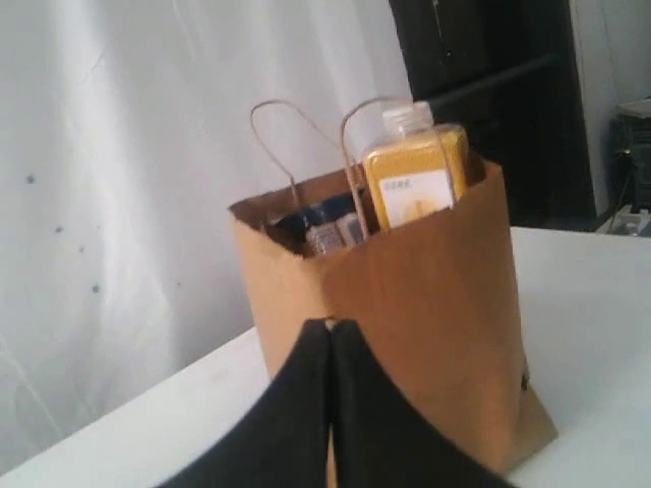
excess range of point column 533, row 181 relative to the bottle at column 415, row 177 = 2.28 meters
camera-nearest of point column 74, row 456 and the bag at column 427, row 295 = the bag at column 427, row 295
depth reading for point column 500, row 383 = 0.41 meters
